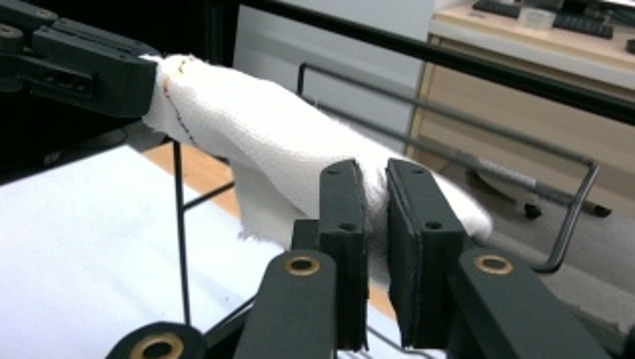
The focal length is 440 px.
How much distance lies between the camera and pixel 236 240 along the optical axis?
534mm

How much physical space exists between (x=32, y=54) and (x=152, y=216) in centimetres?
42.9

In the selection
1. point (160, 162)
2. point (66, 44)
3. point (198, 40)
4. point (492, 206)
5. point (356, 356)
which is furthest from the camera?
point (492, 206)

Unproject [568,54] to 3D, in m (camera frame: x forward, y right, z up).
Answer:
(1.116, 0.668, 0.333)

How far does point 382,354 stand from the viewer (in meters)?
0.417

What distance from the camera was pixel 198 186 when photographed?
65.1 centimetres

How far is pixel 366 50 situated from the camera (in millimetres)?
1515

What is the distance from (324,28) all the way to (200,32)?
54.7 centimetres

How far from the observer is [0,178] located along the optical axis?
1.578 m

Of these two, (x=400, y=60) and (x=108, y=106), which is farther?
(x=400, y=60)

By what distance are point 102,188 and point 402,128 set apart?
44.35 inches

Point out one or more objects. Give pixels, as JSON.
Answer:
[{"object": "cloth", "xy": [262, 154]}]

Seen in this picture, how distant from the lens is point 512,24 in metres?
1.289

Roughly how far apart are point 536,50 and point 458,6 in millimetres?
369

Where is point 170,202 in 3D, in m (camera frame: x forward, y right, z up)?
(0.584, -0.194, -0.030)

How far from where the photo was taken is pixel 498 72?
3.148 feet

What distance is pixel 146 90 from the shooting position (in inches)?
6.54

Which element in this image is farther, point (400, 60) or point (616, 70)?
point (400, 60)
